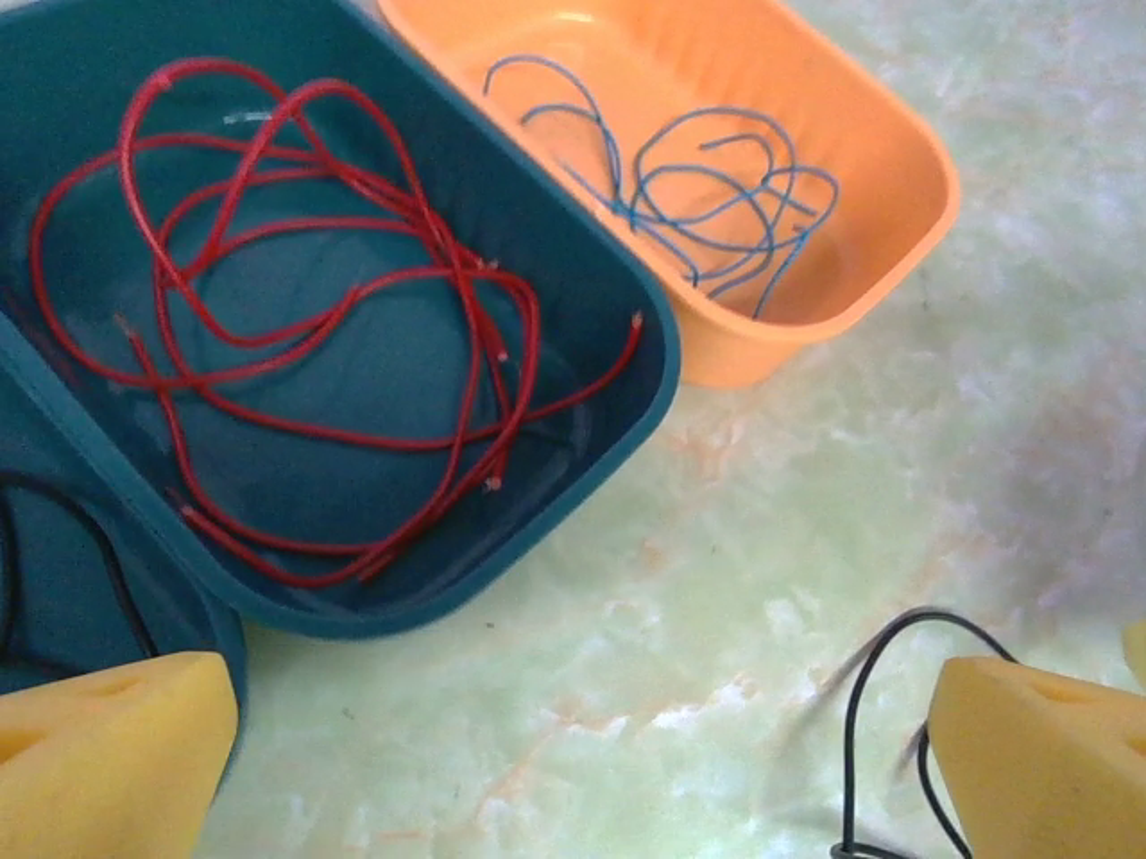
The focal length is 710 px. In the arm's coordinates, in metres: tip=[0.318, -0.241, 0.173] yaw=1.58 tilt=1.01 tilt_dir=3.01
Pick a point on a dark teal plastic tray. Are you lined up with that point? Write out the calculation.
Dark teal plastic tray: pixel (77, 58)
Going straight down, the gripper lands at: (477, 732)
Error right in the picture ≈ -0.163 m
Error up in the picture ≈ 0.209 m
Picture right, in the arm's axes = (cos(yaw), sin(yaw)) = (cos(1.58), sin(1.58)) = (-0.009, 1.000)
Picture up, in the arm's axes = (-sin(yaw), cos(yaw)) = (-1.000, -0.009)
Move = error right × picture right + error up × picture up = -0.163 × (-0.009, 1.000) + 0.209 × (-1.000, -0.009) = (-0.208, -0.165) m
Goal = tip + move = (0.318, -0.241) + (-0.208, -0.165) = (0.110, -0.406) m
Length of the move = √((-0.208)² + (-0.165)²) = 0.265 m
Lined up (within 0.02 m)? 0.265 ≥ 0.02, so no
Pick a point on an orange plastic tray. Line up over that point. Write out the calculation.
Orange plastic tray: pixel (654, 61)
Going straight down, the gripper lands at: (477, 732)
Error right in the picture ≈ 0.065 m
Error up in the picture ≈ 0.329 m
Picture right, in the arm's axes = (cos(yaw), sin(yaw)) = (cos(1.58), sin(1.58)) = (-0.009, 1.000)
Picture up, in the arm's axes = (-sin(yaw), cos(yaw)) = (-1.000, -0.009)
Move = error right × picture right + error up × picture up = 0.065 × (-0.009, 1.000) + 0.329 × (-1.000, -0.009) = (-0.330, 0.062) m
Goal = tip + move = (0.318, -0.241) + (-0.330, 0.062) = (-0.012, -0.179) m
Length of the move = √((-0.330)² + 0.062²) = 0.336 m
Lined up to begin with (within 0.02 m)? 0.336 ≥ 0.02, so no
